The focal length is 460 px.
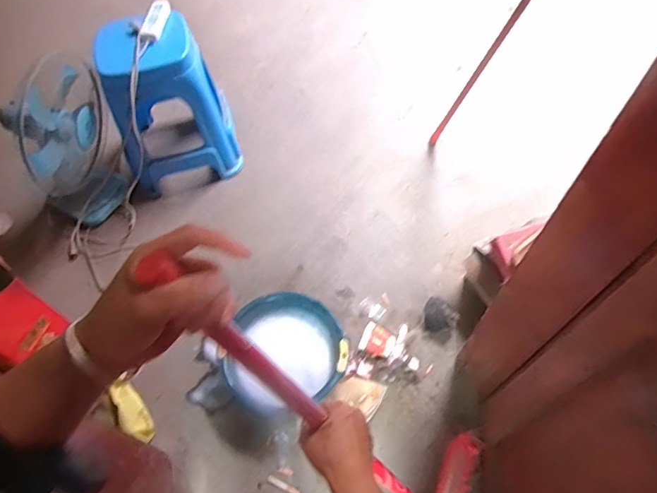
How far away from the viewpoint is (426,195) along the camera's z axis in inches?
63.21

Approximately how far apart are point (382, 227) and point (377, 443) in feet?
2.166

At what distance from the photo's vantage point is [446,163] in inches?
65.35

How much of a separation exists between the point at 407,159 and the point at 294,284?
2.067ft

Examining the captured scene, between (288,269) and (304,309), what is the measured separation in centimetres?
22.4

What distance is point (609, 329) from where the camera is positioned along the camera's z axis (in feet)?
2.045

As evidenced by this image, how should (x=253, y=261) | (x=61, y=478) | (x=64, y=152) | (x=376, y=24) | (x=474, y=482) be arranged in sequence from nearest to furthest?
(x=61, y=478) → (x=474, y=482) → (x=64, y=152) → (x=253, y=261) → (x=376, y=24)

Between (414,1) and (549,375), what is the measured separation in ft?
6.605

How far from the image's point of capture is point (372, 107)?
1.785 metres

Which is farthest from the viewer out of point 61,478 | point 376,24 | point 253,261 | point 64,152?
point 376,24

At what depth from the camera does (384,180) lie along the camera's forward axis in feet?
5.359

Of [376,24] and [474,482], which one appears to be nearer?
[474,482]

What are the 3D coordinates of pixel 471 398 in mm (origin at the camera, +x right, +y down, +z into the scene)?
(379, 401, 1241)

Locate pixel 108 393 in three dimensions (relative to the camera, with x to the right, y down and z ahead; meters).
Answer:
(-0.570, 0.380, 1.201)

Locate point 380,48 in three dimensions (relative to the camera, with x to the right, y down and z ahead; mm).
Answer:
(224, -848, 1978)

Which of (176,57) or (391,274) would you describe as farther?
(391,274)

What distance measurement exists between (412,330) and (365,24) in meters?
1.449

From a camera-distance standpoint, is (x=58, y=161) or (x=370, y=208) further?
(x=370, y=208)

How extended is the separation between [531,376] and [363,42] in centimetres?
159.5

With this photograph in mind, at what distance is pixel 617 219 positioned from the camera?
0.615 m

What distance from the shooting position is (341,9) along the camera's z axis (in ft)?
6.960

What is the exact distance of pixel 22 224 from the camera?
153.2 cm

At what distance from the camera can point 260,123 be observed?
5.777 feet
